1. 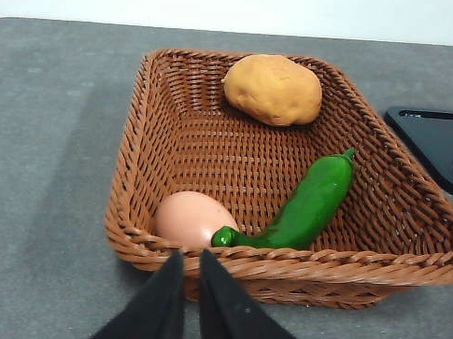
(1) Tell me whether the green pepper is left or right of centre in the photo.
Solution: right
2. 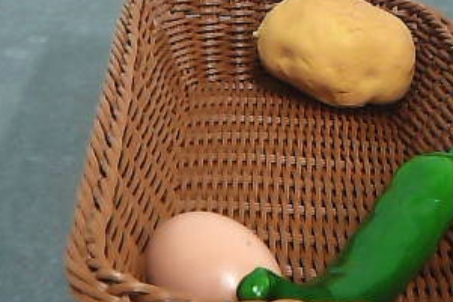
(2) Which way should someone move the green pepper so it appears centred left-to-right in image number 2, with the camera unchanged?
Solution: left
